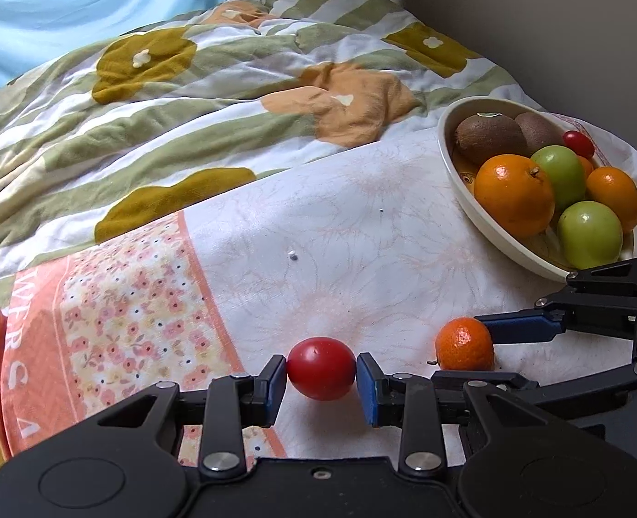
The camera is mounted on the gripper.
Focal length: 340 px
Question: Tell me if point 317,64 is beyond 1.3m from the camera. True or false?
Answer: false

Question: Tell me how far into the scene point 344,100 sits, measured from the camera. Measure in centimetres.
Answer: about 58.0cm

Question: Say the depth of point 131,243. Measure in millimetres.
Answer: about 232mm

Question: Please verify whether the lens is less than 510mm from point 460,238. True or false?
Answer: true

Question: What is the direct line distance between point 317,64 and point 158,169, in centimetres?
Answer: about 38.4cm

